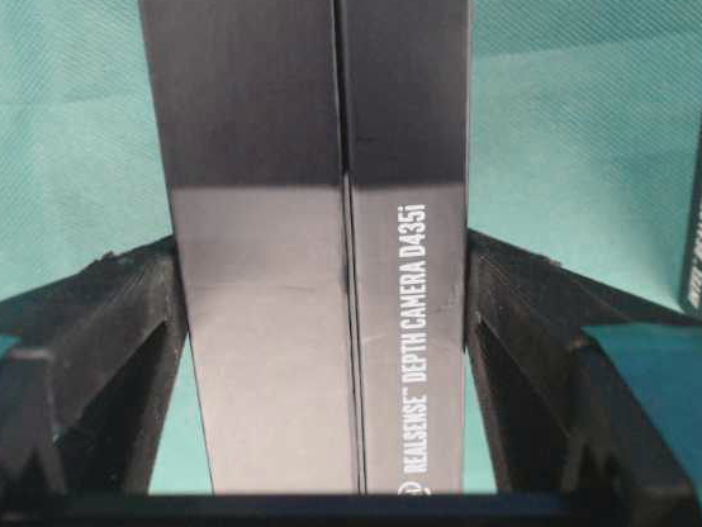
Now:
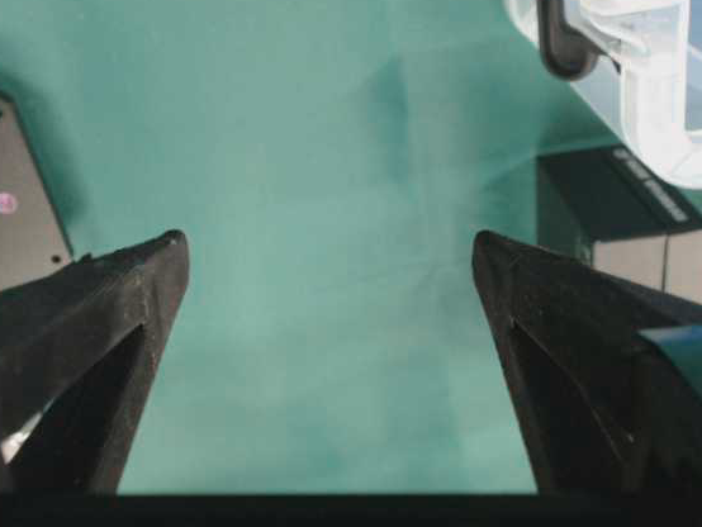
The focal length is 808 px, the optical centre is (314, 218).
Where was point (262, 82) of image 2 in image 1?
out of view
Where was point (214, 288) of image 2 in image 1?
out of view
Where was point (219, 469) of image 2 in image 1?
out of view
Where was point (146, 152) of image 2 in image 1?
out of view
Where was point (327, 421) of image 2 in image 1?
out of view
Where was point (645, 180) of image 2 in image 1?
out of view
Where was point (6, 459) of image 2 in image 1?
on the gripper
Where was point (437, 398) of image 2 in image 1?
hidden
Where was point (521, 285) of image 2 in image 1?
on the gripper
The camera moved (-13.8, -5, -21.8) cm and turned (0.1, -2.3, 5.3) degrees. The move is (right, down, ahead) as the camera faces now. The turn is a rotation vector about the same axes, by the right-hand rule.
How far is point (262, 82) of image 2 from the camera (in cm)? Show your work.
Same point in image 1: out of view, so can't triangulate
Estimated depth ≈ 38.4 cm
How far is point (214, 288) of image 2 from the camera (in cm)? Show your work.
Same point in image 1: out of view, so can't triangulate
Estimated depth ≈ 43.9 cm
